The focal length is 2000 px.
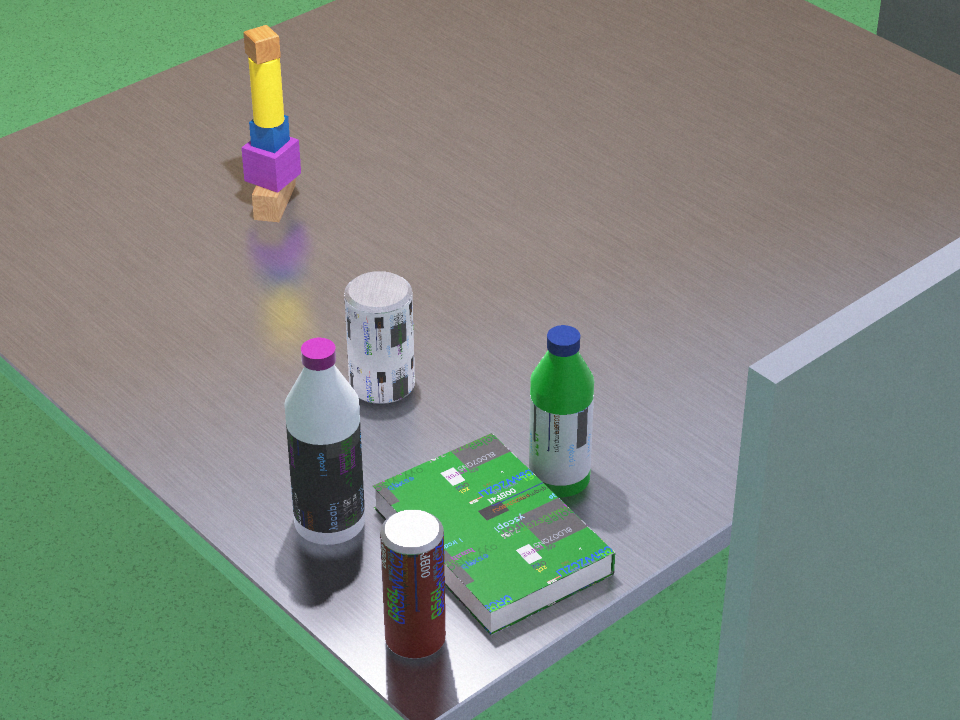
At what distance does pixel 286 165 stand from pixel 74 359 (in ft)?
1.119

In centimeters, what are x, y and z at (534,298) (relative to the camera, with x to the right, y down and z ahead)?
(5.8, -6.5, 213.3)

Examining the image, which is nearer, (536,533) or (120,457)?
(536,533)

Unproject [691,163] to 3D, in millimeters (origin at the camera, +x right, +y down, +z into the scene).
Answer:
(247, -229, 2336)

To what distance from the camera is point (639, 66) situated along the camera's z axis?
250.7 cm

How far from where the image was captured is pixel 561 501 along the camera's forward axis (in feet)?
6.053

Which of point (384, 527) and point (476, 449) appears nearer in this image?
point (384, 527)

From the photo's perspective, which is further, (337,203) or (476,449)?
(337,203)

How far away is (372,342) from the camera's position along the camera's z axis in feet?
6.377

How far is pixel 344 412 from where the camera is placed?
5.768ft

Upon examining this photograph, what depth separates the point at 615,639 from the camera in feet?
8.454

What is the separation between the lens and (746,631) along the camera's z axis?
1222 millimetres

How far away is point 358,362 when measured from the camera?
6.457ft

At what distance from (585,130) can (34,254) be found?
0.664 m

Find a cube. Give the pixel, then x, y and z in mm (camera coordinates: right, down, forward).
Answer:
(269, 136), at (-231, -245, 2198)

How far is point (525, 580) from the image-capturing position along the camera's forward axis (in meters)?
1.766

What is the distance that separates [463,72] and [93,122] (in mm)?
459

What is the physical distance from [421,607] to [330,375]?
0.719 feet
